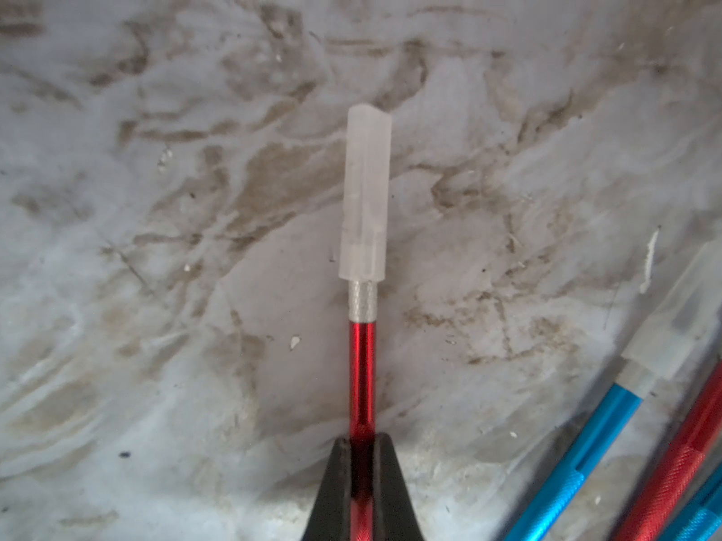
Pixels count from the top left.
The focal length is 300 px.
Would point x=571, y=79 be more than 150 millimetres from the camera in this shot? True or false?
False
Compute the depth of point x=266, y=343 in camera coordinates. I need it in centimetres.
8.8 centimetres
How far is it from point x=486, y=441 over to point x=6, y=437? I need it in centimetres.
14.5 centimetres
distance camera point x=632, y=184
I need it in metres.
0.091 metres
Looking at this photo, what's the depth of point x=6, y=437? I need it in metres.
0.085 metres
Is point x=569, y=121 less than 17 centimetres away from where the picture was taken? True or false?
True
